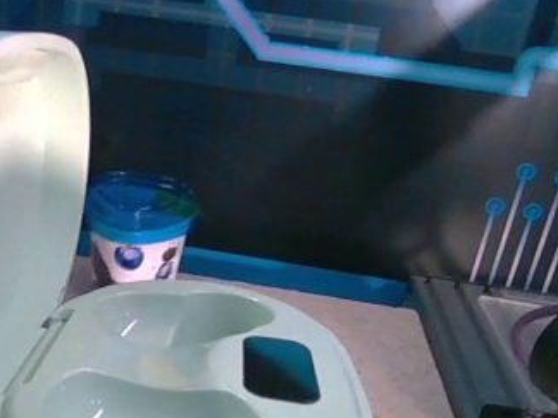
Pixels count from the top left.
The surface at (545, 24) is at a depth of sixty-three centimetres.
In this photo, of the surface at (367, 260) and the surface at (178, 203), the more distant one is the surface at (367, 260).
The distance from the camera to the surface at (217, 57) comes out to sixty-four centimetres.
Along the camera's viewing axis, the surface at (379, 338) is sixty centimetres out.
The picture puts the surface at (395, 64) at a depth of sixty-four centimetres.
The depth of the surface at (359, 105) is sixty-six centimetres.
